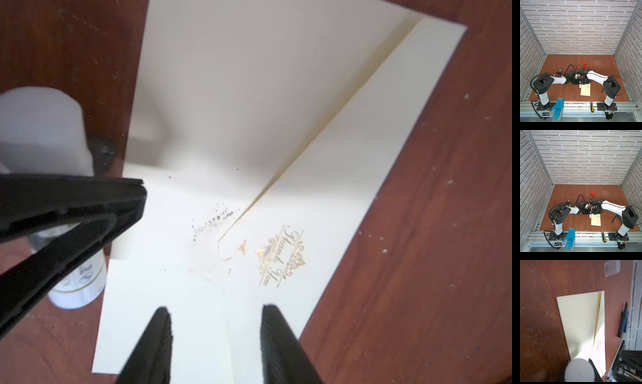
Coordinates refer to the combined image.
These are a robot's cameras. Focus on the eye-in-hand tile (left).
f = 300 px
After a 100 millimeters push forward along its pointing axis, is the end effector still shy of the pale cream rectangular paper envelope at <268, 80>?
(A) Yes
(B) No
B
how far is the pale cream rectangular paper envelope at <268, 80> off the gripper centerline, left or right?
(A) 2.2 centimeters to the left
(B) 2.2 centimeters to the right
B
